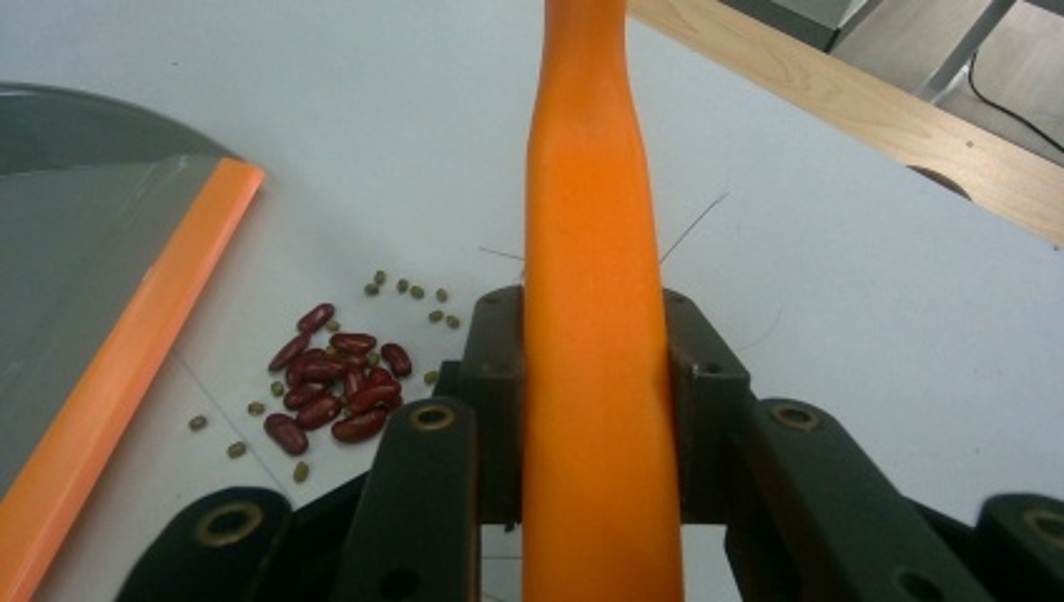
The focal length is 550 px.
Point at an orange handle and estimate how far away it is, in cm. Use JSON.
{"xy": [601, 512], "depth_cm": 7.5}
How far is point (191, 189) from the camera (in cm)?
23.0
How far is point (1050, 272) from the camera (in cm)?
23.8
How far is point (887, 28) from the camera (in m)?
1.58
